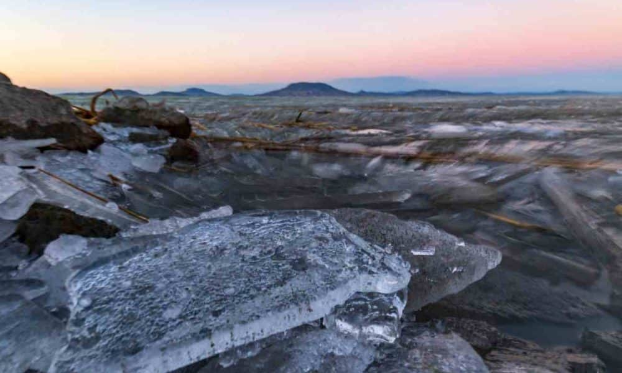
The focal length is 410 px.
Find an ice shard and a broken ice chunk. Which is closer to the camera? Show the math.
Ice shard: pixel (175, 223), depth ≈ 78.2 cm
Broken ice chunk: pixel (426, 268), depth ≈ 68.7 cm
Depths: 68.7 < 78.2
Closer: broken ice chunk
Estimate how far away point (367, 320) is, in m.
0.545
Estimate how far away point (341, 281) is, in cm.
56.2
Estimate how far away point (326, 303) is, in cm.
53.7
